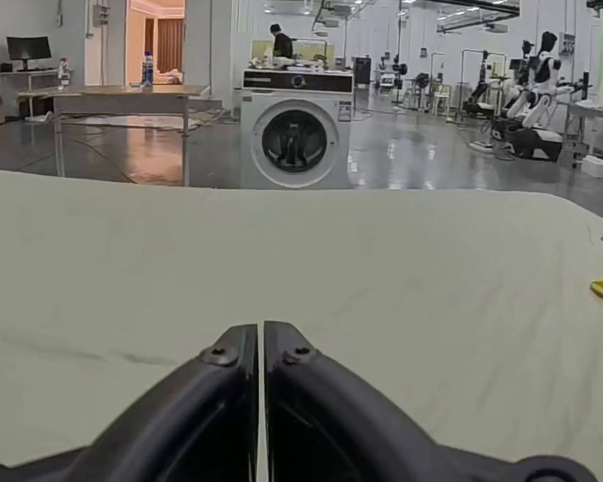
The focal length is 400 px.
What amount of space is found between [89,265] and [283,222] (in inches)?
14.77

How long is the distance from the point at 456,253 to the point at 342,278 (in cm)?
23.4

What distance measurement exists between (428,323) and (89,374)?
399 mm

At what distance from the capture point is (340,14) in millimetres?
7045

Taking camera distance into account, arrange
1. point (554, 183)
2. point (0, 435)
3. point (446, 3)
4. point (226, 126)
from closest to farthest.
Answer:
point (0, 435) < point (554, 183) < point (226, 126) < point (446, 3)

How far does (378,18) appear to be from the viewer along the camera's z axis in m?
7.083

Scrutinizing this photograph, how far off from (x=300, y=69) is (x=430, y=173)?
2.056 metres

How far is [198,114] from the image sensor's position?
5862mm

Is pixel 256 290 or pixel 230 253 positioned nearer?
pixel 256 290

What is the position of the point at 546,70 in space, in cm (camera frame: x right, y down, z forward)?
(295.2, -183.1, 391.1)

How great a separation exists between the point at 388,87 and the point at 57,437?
26.185 ft

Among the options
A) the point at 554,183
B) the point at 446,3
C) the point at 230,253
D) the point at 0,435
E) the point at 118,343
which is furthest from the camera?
the point at 446,3

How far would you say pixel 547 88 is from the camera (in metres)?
4.015

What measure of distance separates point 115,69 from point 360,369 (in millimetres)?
7336

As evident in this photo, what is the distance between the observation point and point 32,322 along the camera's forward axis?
41.6 cm

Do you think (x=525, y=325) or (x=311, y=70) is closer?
(x=525, y=325)

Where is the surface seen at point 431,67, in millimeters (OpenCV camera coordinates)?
(2689, -3358, 7311)

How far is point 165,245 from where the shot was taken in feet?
2.123

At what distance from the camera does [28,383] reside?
0.335 meters

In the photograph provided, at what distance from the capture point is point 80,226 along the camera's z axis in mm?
672

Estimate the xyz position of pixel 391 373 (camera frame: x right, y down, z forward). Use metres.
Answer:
(0.098, 0.146, 0.424)

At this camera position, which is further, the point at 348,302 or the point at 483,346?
the point at 348,302

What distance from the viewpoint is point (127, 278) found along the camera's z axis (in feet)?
1.781
